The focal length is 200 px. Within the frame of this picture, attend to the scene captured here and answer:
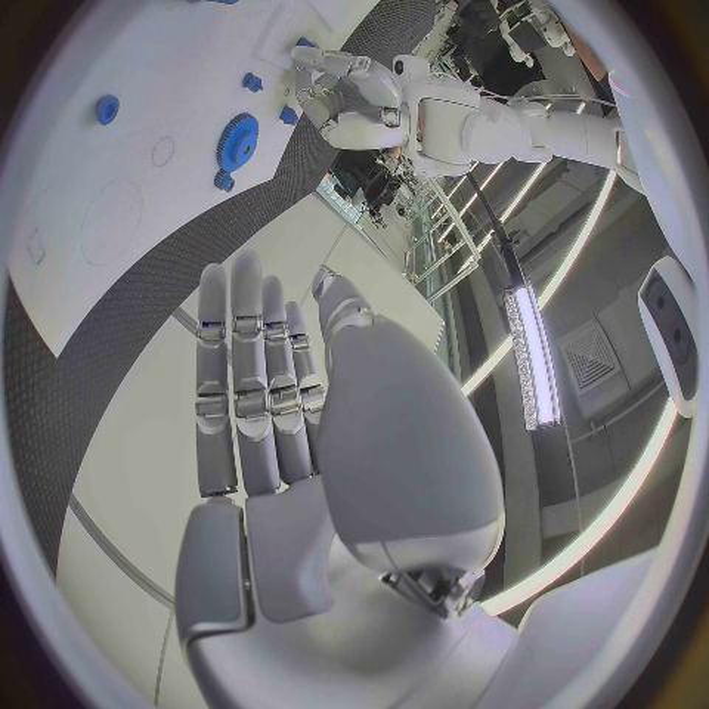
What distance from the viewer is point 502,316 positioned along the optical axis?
212.7 centimetres

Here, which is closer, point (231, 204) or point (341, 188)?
point (231, 204)

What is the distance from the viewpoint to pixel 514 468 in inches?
60.14

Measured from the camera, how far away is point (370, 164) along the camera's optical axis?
1410 mm

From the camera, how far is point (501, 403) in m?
1.94

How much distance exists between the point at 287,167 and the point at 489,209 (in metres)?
0.70

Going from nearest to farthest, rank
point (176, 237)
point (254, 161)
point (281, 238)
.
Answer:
point (176, 237) < point (254, 161) < point (281, 238)

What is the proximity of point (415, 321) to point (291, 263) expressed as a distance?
2.978 feet

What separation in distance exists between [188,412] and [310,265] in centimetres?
93.7

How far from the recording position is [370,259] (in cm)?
125.4

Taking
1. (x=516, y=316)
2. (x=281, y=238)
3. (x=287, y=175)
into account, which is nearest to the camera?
(x=287, y=175)

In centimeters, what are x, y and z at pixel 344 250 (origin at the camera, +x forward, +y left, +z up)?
(122.2, 1.4, 53.3)

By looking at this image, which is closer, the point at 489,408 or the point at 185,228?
the point at 185,228

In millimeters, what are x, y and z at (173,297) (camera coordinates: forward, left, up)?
(235, 267, 70)

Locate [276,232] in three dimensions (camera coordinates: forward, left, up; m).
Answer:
(1.056, 0.413, 0.573)

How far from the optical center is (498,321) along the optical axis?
2183mm

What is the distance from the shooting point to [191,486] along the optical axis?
2.015 ft

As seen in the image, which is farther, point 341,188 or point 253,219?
point 341,188

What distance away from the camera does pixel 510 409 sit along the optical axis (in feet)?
5.90

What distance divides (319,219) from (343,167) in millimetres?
675

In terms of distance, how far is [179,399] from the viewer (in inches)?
23.55

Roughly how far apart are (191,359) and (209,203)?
629 millimetres

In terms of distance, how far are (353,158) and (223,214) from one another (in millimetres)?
1638
